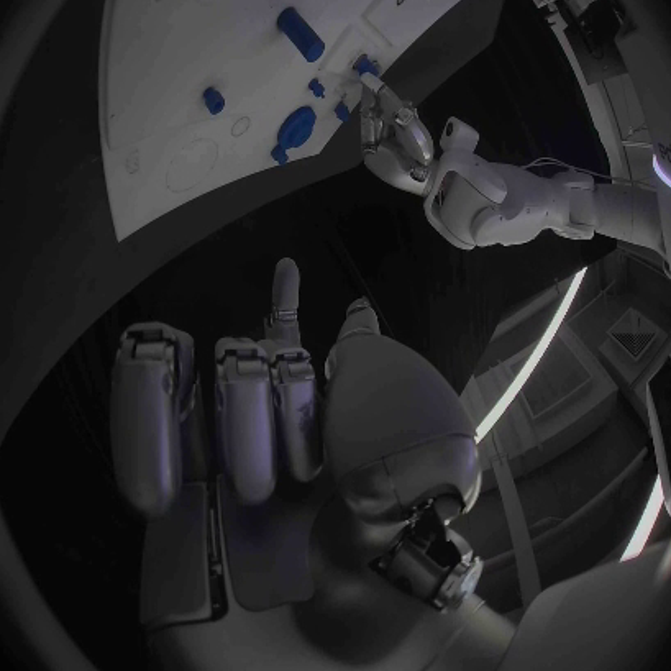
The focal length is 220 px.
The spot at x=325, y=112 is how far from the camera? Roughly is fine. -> Approximately 27 cm
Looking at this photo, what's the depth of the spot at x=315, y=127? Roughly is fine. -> Approximately 29 cm
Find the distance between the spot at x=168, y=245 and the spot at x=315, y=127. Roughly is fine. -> Approximately 28 cm
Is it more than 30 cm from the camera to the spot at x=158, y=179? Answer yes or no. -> No
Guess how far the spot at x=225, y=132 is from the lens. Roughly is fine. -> Approximately 17 cm
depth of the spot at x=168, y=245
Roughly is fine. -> Approximately 25 cm
